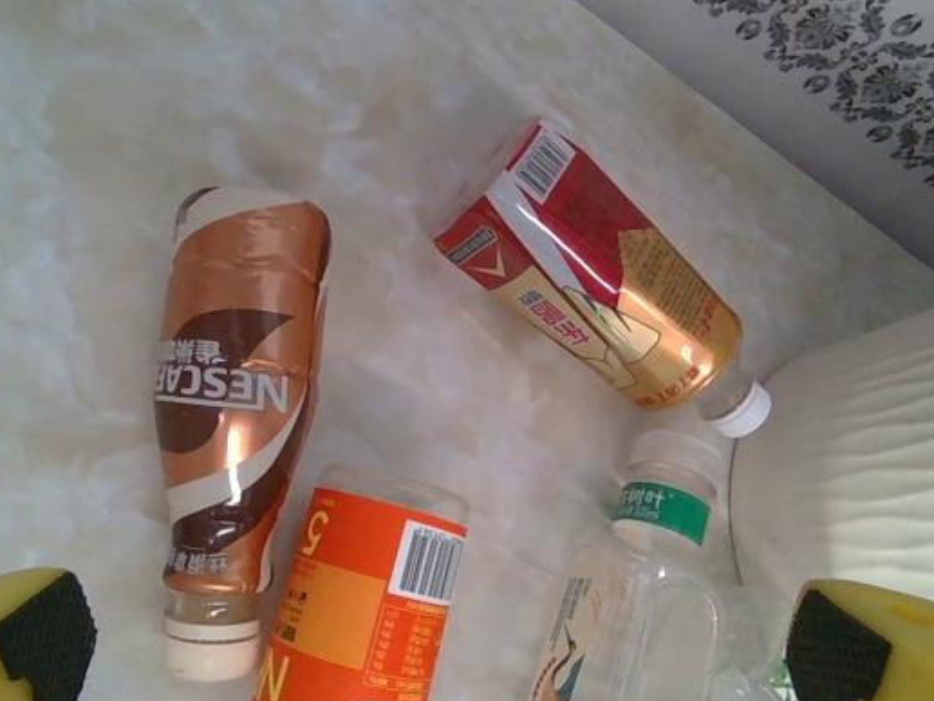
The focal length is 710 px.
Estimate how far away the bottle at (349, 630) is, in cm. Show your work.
True size ≈ 5.5 cm
Edge pixels: (278, 614), (438, 651)
Size in the image = √((438 - 278)² + (651 - 614)²) = 164 px
Distance = focal length × true size / size in the image = 710 × 5.5 / 164 = 23.8 cm
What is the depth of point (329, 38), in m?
0.345
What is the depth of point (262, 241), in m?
0.238
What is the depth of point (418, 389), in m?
0.319
